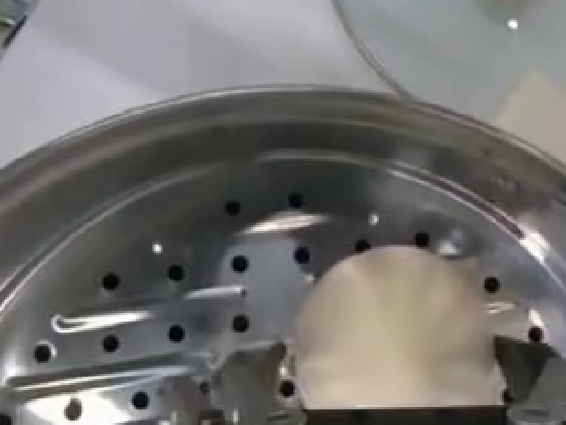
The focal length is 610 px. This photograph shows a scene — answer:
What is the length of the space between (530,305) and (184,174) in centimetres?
16.3

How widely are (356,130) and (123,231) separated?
109 mm

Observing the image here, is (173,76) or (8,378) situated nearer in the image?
(8,378)

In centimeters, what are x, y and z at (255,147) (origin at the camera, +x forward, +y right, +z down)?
(26.8, -1.1, -2.8)

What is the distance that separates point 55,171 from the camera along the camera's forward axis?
0.26 metres

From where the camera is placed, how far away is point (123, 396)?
27.5cm

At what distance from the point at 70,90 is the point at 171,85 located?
62 mm

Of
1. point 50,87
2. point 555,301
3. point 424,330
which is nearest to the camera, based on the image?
point 424,330

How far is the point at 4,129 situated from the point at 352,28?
9.09 inches

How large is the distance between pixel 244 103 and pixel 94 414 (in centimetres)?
15.0

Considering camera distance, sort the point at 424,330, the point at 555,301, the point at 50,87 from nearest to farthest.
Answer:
the point at 424,330 < the point at 555,301 < the point at 50,87

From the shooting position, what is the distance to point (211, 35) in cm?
41.3

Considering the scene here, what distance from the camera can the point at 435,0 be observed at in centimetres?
41.3

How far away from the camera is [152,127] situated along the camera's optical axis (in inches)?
10.18

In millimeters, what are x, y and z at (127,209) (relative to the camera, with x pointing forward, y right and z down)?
(271, -65, -1)

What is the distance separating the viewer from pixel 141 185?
27.0 centimetres

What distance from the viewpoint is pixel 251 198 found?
0.896 ft

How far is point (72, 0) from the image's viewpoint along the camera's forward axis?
417 millimetres

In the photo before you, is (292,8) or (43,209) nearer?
(43,209)

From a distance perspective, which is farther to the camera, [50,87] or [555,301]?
[50,87]

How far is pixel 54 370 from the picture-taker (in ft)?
0.91

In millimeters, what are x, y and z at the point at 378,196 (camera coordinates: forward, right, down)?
(270, 43, -7)

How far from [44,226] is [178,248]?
0.05 meters
